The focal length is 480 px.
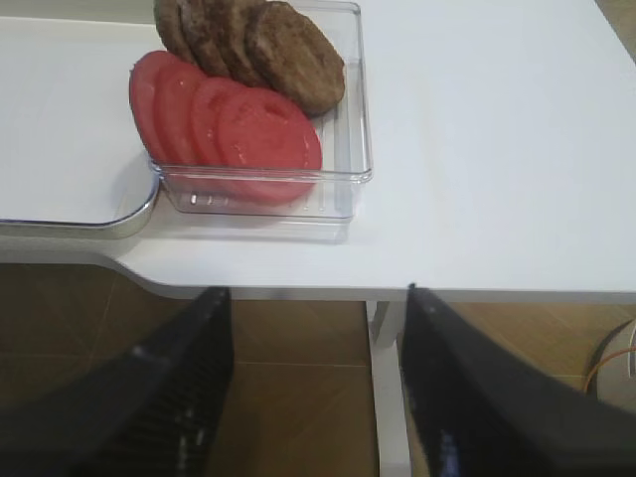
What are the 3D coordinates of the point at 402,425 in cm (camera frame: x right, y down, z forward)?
(16.3, 40.1, 96.7)

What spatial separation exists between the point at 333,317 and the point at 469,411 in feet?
3.418

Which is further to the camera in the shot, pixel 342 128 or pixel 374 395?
pixel 374 395

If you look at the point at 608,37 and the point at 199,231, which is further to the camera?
the point at 608,37

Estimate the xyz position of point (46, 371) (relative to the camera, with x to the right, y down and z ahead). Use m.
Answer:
(-0.572, 0.307, 1.019)

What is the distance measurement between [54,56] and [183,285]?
24.9 centimetres

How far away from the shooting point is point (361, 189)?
33.4 centimetres

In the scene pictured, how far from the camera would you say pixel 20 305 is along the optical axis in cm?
111.5

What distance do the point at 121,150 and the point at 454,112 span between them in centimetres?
25.6

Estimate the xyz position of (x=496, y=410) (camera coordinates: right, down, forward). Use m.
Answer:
(0.025, 0.026, 0.068)

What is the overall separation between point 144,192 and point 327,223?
0.403 feet

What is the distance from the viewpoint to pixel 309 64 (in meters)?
0.351

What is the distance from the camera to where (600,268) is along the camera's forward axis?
1.026 ft

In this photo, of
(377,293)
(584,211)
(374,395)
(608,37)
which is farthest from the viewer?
(374,395)

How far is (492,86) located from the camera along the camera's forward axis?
0.415 m

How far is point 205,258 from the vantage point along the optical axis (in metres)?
0.296

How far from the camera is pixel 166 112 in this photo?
0.939ft

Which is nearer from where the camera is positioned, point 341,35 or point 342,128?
point 342,128

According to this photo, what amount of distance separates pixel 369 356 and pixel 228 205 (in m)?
0.826

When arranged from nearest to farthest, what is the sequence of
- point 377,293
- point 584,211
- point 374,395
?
point 377,293 < point 584,211 < point 374,395

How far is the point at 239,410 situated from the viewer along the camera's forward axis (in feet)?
3.265

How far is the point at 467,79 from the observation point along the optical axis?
1.377 feet

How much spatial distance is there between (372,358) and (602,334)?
0.536 metres
